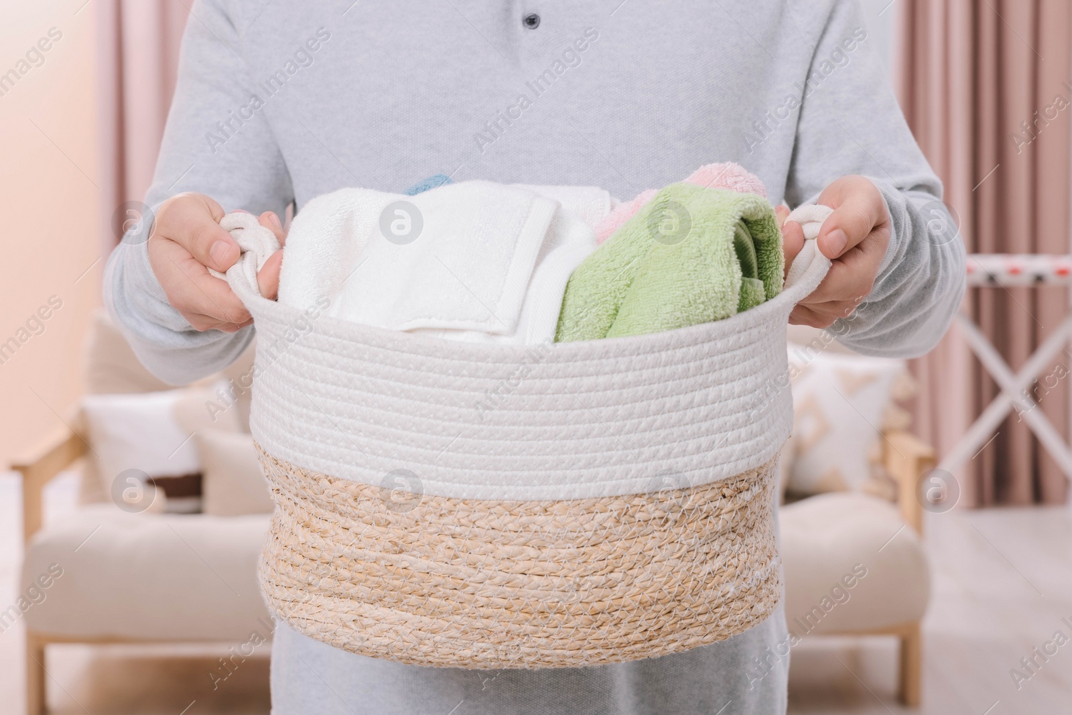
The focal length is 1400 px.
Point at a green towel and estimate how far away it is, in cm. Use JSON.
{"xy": [675, 265], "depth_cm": 89.7}
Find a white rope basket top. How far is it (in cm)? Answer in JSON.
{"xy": [526, 399], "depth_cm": 86.7}
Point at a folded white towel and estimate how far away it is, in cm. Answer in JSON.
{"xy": [437, 261], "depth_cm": 90.8}
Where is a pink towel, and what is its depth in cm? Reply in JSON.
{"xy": [697, 177], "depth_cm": 102.4}
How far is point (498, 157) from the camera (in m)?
1.273
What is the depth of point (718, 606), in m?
0.926
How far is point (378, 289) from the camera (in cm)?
92.3
